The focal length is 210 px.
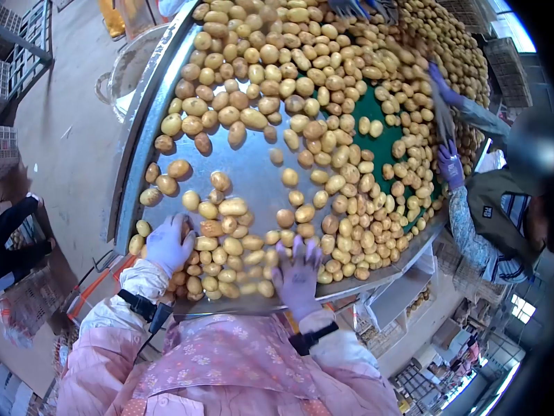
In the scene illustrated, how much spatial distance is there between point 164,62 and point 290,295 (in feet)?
1.935

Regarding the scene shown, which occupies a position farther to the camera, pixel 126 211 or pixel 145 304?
pixel 126 211

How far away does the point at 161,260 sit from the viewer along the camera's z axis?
373 millimetres

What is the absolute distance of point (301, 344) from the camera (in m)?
0.406

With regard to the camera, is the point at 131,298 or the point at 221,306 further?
the point at 221,306

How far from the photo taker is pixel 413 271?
0.878m

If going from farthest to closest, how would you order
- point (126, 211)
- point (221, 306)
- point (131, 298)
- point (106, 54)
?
point (106, 54) > point (221, 306) > point (126, 211) > point (131, 298)

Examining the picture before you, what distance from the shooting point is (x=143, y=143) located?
37.0cm

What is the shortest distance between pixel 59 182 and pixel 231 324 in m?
1.432

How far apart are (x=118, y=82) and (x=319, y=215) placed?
708 mm

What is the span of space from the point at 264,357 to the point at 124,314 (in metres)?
0.242

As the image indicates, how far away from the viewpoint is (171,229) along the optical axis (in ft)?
1.329

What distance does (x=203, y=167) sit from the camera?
1.490 ft

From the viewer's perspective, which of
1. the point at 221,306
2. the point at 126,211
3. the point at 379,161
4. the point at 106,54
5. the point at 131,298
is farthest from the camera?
the point at 106,54

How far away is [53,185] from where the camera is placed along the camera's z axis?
0.797 meters

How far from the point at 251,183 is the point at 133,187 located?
270 millimetres

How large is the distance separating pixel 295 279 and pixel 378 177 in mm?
347

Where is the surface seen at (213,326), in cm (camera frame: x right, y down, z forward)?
(-11.6, 23.2, 35.7)

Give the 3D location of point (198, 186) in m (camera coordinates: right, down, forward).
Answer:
(-0.180, -0.050, 0.463)

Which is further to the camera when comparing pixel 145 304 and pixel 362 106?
pixel 362 106

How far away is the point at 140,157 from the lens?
37.6cm

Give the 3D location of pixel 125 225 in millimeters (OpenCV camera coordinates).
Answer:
(-348, 43, 400)

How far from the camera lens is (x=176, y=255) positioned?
391mm
